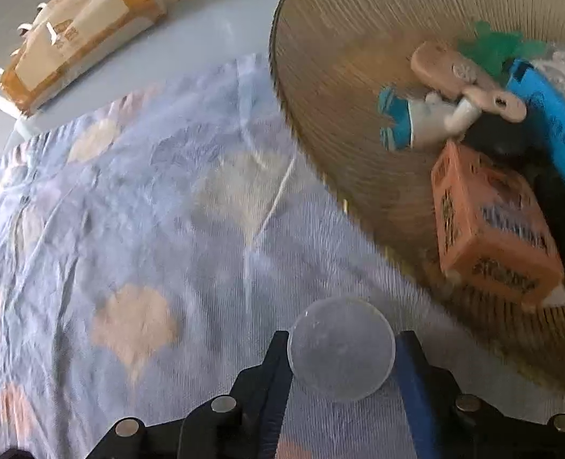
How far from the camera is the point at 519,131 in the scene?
100 millimetres

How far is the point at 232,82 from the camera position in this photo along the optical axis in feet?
0.636

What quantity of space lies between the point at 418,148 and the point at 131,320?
153 mm

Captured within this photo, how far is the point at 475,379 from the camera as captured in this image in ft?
0.336

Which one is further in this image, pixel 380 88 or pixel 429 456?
pixel 380 88

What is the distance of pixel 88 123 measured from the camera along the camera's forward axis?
22.6cm

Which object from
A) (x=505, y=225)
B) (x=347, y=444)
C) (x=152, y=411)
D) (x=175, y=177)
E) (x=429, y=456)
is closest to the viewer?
(x=429, y=456)

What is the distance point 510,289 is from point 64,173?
0.901ft

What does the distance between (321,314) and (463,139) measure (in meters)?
0.086

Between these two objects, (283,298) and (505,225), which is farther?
(283,298)

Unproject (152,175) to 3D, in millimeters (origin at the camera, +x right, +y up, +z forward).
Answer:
(-76, 31, 180)

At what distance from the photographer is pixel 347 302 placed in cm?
11.9

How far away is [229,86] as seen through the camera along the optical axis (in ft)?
0.634

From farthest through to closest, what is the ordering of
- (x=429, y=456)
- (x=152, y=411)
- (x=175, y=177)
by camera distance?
1. (x=175, y=177)
2. (x=152, y=411)
3. (x=429, y=456)

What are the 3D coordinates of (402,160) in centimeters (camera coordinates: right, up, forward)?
(4.5, 2.7, 11.9)

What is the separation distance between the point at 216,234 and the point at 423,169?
96mm

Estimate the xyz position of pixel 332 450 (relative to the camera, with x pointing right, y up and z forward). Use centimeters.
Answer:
(1.6, -8.5, 10.6)

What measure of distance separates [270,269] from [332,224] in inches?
1.30

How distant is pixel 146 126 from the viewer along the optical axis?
199 millimetres

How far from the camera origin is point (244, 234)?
0.495 feet

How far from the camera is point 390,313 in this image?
12.2cm

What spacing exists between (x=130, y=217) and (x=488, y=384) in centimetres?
19.2

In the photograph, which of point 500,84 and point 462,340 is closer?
point 462,340
